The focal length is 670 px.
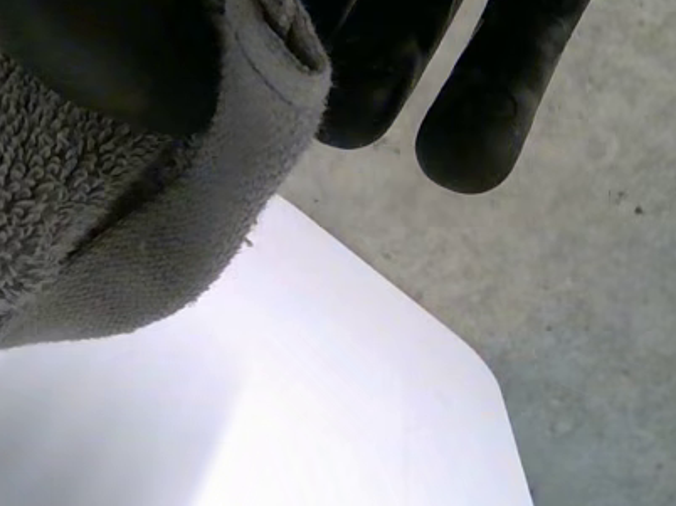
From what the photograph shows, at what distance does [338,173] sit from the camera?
0.672 metres

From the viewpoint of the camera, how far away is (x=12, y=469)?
0.744 feet

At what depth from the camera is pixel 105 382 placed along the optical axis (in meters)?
0.292

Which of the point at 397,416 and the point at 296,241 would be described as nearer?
the point at 397,416

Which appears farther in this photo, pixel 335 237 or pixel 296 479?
pixel 335 237

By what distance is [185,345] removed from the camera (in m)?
0.358

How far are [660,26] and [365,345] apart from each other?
0.387m

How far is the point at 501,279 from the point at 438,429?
0.780 ft

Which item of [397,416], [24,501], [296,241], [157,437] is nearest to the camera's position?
[24,501]

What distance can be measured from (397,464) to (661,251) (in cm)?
39.6

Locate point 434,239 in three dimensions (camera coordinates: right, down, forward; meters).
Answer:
(0.096, -0.015, 0.687)

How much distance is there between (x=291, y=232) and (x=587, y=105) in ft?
0.979

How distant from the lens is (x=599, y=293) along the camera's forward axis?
2.273ft

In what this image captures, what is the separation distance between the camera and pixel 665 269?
0.679 m

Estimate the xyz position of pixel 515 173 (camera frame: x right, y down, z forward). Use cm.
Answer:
(16.9, -7.8, 66.0)

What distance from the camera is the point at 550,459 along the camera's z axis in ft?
2.495

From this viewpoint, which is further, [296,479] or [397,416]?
[397,416]

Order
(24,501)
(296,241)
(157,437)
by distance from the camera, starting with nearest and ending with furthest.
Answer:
(24,501) → (157,437) → (296,241)

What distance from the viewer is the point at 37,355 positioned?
277 mm

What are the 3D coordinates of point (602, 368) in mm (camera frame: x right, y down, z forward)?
(266, 116, 719)

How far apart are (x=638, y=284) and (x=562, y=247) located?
81 millimetres

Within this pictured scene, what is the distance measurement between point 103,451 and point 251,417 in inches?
3.85

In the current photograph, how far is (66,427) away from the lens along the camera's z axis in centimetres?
25.7
